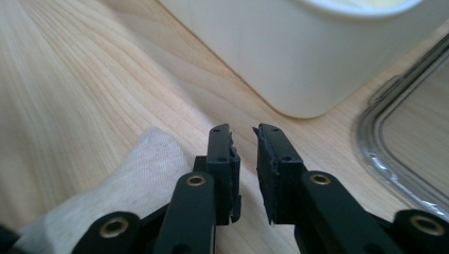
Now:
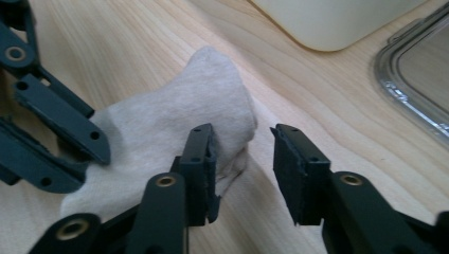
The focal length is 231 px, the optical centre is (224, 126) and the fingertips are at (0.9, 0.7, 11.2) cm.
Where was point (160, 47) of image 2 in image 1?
[124, 120]
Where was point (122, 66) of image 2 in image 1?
[80, 146]
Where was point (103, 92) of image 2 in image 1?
[55, 182]
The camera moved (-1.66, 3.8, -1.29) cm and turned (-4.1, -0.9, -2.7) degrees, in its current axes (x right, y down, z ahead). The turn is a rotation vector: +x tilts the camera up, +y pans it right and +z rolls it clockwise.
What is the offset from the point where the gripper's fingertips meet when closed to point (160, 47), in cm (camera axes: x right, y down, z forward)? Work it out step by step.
Match in image 1: (124, 120)
Lens distortion: small
With the camera's turn undone = (124, 120) rotated by (4.1, 0.9, 2.7) degrees = (129, 99)
Parallax in y = 99 - 47 = 52 px
Pixels from centre = 99 - 126 = -27 px
Depth = (focal length · move down - pixels from centre · move ahead) / parallax = (231 · 3.8 - (-27) · (-1.29)) / 52 = (877.8 - 34.83) / 52 = 842.97 / 52 = 16.2 cm
Right of the camera = (x - centre x) · depth / focal length = (160 - 224) · 16.2 / 231 = -4.5 cm
Down from the camera = (y - centre y) · depth / focal length = (47 - 126) · 16.2 / 231 = -5.5 cm
From the fingertips = (right, down, depth) - fingertips = (-4.5, -5.5, 16.2) - (0.9, 0.7, 11.2) = (-5.4, -6.2, 5.0) cm
Would the fingertips close on that exact spot? no
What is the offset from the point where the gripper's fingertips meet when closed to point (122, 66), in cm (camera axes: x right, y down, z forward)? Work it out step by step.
Match in image 1: (80, 146)
Lens distortion: small
With the camera's turn undone = (80, 146) rotated by (4.1, 0.9, 2.7) degrees = (85, 123)
Parallax in y = 123 - 66 = 57 px
Pixels from centre = 123 - 126 = -3 px
Depth = (focal length · move down - pixels from centre · move ahead) / parallax = (231 · 3.8 - (-3) · (-1.29)) / 57 = (877.8 - 3.87) / 57 = 873.93 / 57 = 15.3 cm
Right of the camera = (x - centre x) · depth / focal length = (122 - 224) · 15.3 / 231 = -6.8 cm
Down from the camera = (y - centre y) · depth / focal length = (66 - 126) · 15.3 / 231 = -4.0 cm
From the fingertips = (right, down, depth) - fingertips = (-6.8, -4.0, 15.3) - (0.9, 0.7, 11.2) = (-7.7, -4.7, 4.1) cm
Would the fingertips close on that exact spot? no
